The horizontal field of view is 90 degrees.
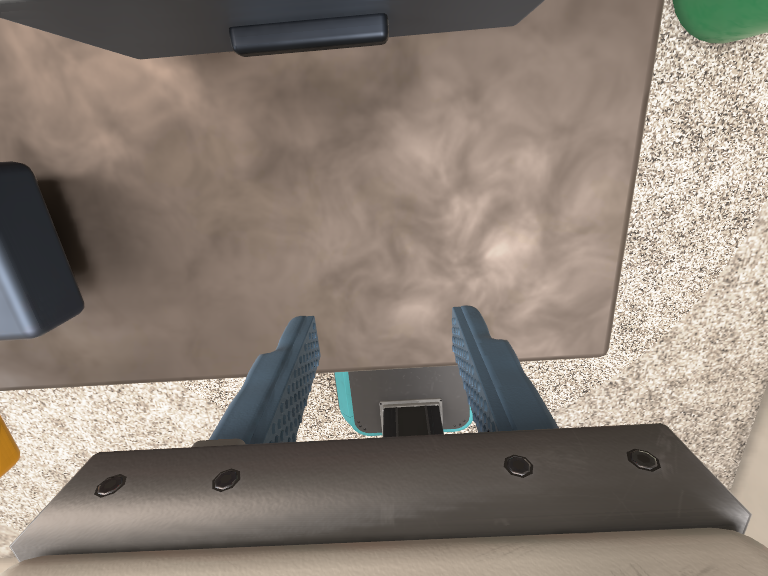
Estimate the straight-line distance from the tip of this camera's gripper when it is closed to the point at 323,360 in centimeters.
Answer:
25.4

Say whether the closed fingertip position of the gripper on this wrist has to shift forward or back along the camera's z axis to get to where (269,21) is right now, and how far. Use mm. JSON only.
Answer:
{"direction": "forward", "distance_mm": 24}

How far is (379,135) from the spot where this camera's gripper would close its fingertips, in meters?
0.215

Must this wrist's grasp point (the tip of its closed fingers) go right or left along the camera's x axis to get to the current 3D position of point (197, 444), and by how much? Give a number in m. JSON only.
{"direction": "left", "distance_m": 0.043}

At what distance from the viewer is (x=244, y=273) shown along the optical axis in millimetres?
367

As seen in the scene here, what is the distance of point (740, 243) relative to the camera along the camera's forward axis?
121.6 centimetres

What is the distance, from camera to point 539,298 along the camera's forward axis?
1.224 ft

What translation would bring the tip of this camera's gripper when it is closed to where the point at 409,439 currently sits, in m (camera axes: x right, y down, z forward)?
(0.005, 0.010, -0.090)

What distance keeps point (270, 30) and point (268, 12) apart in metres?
0.017

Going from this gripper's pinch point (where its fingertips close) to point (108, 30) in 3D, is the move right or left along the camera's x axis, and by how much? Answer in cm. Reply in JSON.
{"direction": "left", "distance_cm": 12.9}

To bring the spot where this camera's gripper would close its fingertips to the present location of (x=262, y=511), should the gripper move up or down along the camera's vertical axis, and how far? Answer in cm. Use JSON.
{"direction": "down", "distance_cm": 1.7}

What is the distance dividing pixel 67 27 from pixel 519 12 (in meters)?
0.218

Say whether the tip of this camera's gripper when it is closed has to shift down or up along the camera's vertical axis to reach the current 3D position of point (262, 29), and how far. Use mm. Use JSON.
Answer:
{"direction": "up", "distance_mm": 146}

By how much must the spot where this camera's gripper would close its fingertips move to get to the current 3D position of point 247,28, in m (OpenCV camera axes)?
(-0.067, -0.146, 0.027)

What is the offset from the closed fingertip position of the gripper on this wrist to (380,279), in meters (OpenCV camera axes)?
(-0.004, -0.027, 0.205)

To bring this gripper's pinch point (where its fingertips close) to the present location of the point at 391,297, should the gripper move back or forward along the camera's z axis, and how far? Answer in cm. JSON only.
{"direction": "forward", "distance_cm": 21.2}

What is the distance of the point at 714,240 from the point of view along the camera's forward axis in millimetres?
1213

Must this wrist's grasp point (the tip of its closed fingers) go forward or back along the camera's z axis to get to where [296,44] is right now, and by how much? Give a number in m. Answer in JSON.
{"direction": "forward", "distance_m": 0.030}

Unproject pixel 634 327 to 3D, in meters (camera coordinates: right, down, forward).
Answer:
(0.861, 0.136, 1.328)
